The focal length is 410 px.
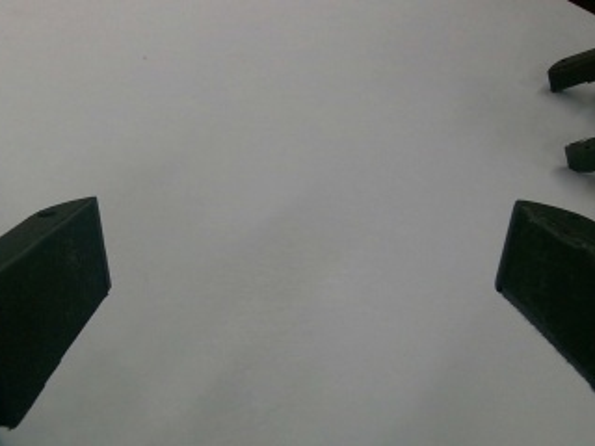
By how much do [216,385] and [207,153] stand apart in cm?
13.8

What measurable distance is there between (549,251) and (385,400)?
0.453 feet

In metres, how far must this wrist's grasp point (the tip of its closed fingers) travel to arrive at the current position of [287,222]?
0.126

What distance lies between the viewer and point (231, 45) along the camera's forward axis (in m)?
0.306

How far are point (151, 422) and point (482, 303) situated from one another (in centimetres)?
17.8

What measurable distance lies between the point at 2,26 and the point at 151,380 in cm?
28.4

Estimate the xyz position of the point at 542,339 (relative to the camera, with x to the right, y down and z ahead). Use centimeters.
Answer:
(13.0, 6.2, 22.0)

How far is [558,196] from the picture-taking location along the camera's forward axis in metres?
0.271

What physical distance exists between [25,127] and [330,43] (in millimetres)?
227

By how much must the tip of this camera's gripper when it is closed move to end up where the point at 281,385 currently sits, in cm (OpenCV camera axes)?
(-0.7, 8.1, 8.2)

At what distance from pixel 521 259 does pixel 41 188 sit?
0.238 meters

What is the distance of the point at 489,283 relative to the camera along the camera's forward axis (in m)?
0.232

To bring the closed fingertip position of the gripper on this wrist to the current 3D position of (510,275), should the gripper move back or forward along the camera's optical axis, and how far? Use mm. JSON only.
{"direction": "back", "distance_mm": 18}

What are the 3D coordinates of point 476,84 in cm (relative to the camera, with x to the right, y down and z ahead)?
(13.7, -10.6, 31.6)

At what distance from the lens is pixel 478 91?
0.312m

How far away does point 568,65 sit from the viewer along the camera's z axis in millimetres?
307

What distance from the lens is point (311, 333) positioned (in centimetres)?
20.4

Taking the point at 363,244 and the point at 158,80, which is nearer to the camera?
the point at 363,244

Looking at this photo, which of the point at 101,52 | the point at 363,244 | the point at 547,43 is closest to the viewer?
the point at 363,244

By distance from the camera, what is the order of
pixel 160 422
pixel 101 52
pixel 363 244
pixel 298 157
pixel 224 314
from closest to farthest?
1. pixel 160 422
2. pixel 224 314
3. pixel 363 244
4. pixel 298 157
5. pixel 101 52

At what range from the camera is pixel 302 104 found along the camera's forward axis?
28.2 cm

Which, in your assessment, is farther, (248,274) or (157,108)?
(157,108)

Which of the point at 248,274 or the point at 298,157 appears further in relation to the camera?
the point at 298,157

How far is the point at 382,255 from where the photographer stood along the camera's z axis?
23.1 centimetres

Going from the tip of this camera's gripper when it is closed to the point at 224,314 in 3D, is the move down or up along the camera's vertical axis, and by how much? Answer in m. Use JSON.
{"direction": "down", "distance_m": 0.051}

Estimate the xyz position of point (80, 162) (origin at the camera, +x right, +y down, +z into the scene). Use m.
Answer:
(-0.130, -0.036, 0.235)

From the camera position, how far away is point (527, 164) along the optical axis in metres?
0.281
